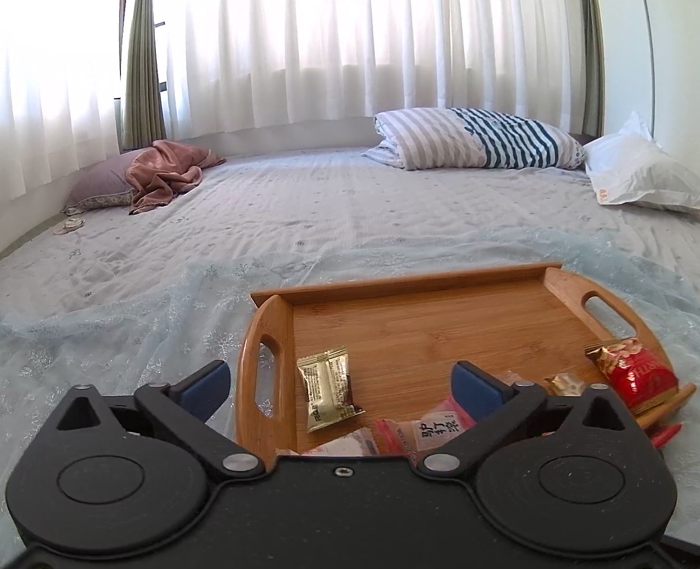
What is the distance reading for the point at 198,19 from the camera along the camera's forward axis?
44.44 inches

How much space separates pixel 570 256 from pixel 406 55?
133.3cm

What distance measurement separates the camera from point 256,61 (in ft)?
4.221

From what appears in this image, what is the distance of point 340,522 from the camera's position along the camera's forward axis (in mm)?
45

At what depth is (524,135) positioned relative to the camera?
3.860ft

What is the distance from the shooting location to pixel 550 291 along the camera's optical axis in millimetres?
360

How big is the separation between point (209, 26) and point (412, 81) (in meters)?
0.995

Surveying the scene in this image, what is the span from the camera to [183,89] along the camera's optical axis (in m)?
1.294

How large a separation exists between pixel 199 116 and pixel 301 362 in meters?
1.559

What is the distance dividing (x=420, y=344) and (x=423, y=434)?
0.117 m

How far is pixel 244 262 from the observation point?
0.405 meters

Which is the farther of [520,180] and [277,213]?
[520,180]

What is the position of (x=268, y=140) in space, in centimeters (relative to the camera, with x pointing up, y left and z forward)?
(67.6, 38.0, 148.9)

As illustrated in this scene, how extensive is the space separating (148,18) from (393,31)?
113.5cm

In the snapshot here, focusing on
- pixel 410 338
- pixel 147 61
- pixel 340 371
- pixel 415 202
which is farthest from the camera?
pixel 147 61

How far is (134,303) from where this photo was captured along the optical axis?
35.5cm

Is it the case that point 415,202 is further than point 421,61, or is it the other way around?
point 421,61

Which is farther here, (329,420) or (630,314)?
(630,314)

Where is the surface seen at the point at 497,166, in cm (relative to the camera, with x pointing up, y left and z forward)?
(42.3, -53.3, 110.7)

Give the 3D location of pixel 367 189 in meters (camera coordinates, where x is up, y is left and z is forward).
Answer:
(0.234, -0.043, 0.825)

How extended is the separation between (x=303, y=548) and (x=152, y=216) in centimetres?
81.4

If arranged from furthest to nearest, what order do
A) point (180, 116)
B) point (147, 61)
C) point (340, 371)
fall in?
point (180, 116) > point (147, 61) > point (340, 371)

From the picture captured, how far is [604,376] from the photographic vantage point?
8.97 inches
